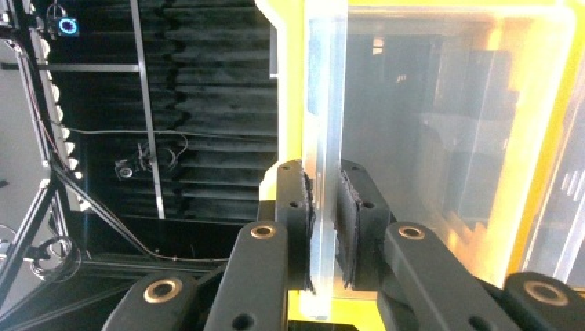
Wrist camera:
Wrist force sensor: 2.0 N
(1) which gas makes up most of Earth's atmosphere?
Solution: Nitrogen
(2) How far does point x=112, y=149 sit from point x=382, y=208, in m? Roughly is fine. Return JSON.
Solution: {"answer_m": 2.33}
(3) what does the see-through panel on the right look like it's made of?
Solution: It looks like clear plastic.
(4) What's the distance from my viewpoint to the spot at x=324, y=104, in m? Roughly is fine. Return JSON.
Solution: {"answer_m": 0.08}
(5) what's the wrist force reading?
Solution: 2.0 N
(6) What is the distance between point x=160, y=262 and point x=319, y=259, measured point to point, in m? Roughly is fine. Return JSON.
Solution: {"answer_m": 1.43}
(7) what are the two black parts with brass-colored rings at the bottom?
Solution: Those are the gripper's fingers.
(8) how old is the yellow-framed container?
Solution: Can't tell from the photo.
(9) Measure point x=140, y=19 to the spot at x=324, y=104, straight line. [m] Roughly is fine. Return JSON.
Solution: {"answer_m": 2.16}
